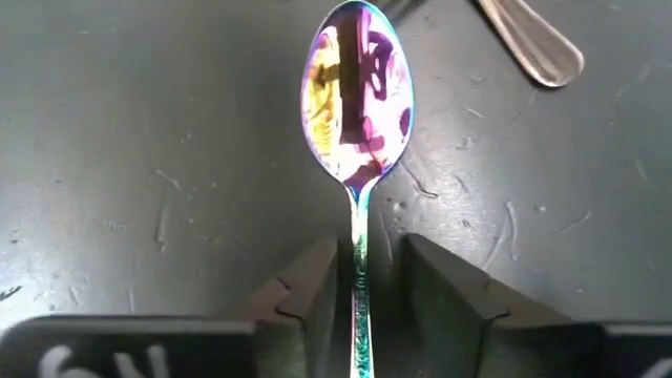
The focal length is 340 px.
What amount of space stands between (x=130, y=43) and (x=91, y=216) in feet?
0.16

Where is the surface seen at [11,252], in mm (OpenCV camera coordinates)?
(-92, 18, 94)

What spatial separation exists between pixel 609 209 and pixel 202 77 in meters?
0.11

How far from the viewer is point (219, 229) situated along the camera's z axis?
89 mm

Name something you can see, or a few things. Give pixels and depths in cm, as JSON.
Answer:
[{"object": "iridescent spoon", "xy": [357, 85], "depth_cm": 9.1}, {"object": "dark spoon", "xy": [525, 42], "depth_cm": 9.0}]

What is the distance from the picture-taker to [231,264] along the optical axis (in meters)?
0.09

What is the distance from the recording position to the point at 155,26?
0.10 metres

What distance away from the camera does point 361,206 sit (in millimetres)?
88

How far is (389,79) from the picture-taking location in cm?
9.0

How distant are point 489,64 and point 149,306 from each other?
112 mm

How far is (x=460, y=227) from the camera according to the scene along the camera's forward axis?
0.09 meters

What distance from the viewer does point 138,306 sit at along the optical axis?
0.09 m

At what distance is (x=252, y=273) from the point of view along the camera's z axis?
0.09 metres

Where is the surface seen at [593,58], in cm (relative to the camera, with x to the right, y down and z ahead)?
(6.6, -3.4, 8.8)

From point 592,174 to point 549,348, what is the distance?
2.68 inches
